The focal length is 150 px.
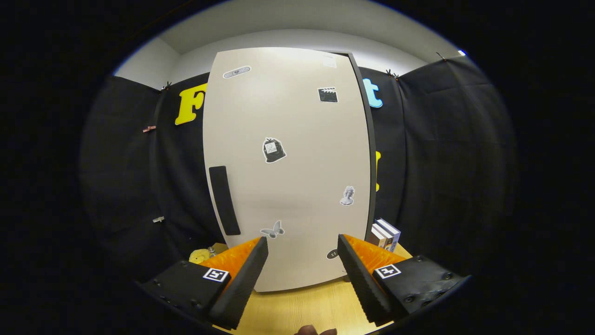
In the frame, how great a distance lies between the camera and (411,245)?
802 mm

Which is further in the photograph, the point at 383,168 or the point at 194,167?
the point at 383,168

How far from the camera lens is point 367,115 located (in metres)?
0.301

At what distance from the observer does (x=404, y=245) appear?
2.845 feet

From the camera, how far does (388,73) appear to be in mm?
802

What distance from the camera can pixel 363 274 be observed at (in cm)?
7.0

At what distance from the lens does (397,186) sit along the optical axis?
937 millimetres

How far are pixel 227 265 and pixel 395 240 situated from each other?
605 millimetres

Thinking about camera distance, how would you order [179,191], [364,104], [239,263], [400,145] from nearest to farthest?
1. [239,263]
2. [364,104]
3. [179,191]
4. [400,145]

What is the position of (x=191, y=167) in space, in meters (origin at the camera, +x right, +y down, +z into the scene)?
(-0.622, -0.038, 0.702)

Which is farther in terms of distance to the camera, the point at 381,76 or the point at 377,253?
the point at 381,76

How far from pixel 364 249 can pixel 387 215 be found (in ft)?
3.616

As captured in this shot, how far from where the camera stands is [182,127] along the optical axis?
675 mm

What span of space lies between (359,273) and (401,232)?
123.0cm

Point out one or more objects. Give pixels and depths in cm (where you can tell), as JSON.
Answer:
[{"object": "yellow soft toy", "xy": [201, 255], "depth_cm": 47.9}, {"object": "light wooden tabletop", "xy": [302, 307]}]

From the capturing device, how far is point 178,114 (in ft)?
2.165

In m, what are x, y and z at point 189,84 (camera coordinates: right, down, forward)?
(-0.759, -0.694, 0.644)

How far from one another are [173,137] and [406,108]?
5.187 ft
